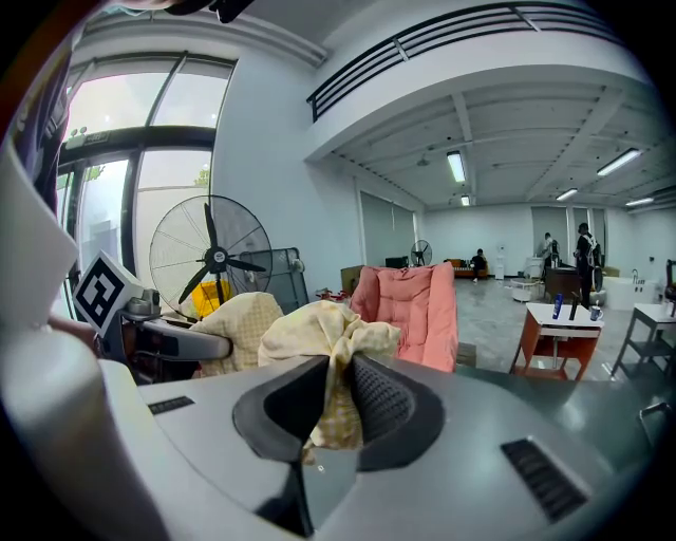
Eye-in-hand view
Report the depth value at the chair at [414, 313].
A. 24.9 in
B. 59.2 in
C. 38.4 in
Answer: C
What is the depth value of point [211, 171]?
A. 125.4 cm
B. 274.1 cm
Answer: A
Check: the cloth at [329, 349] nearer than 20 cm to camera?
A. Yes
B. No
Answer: A
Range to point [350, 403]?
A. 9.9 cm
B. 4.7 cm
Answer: A
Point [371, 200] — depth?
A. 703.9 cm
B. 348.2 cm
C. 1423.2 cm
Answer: B
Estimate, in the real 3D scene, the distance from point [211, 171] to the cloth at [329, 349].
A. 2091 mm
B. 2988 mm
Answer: A
